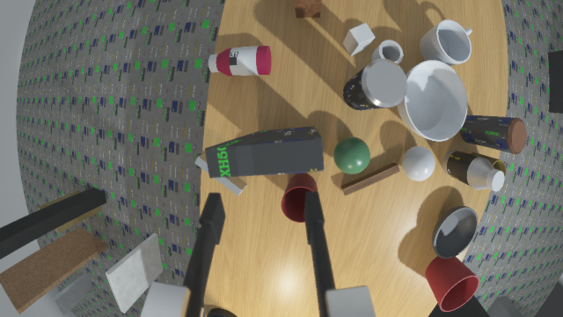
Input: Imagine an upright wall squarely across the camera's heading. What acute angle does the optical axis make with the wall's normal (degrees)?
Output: 77°.
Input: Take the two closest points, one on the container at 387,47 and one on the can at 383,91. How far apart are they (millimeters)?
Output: 28 mm.
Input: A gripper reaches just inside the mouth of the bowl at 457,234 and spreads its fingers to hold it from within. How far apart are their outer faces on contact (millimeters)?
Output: 105 mm.
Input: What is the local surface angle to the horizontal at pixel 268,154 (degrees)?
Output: 0°.
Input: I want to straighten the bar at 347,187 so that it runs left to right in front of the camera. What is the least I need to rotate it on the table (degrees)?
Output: 25°.
